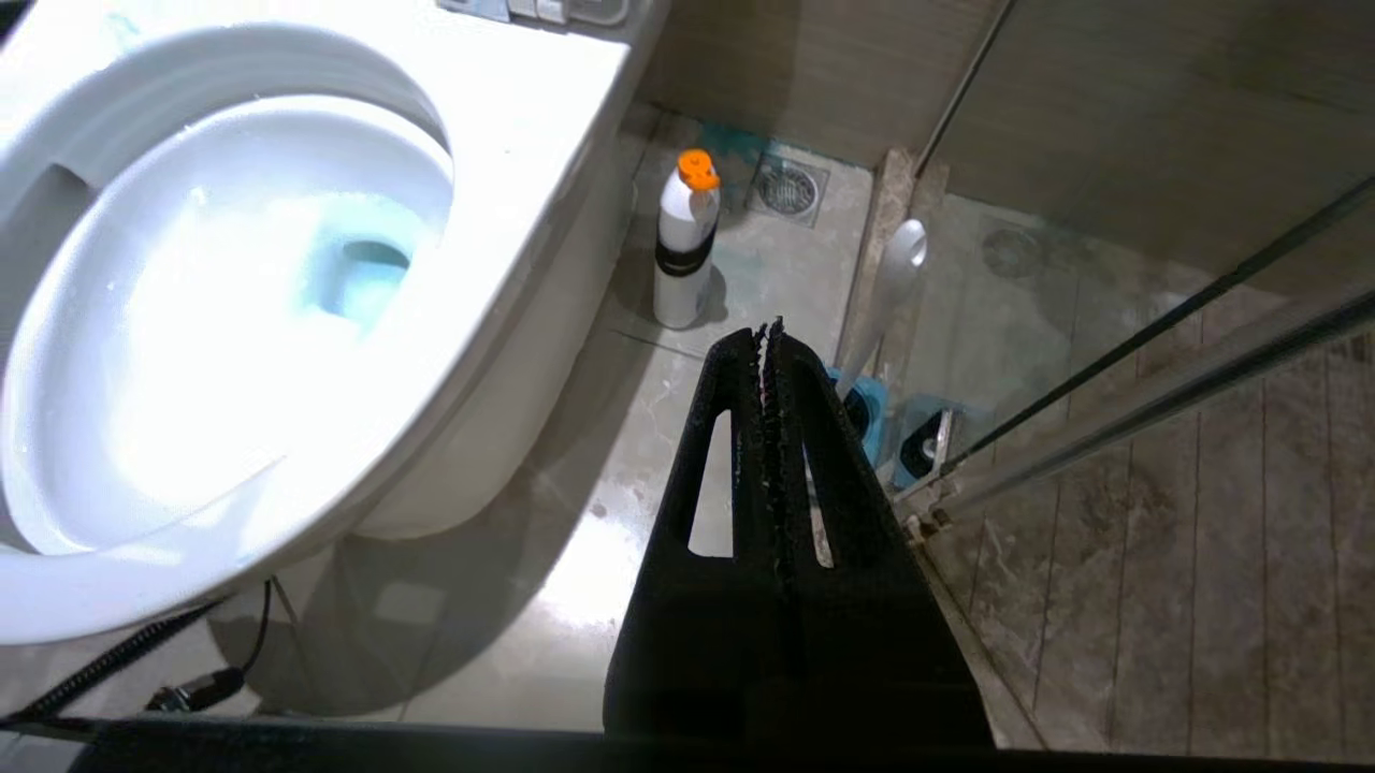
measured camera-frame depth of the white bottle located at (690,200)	65.9 centimeters.
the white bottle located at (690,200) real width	5.8 centimeters.
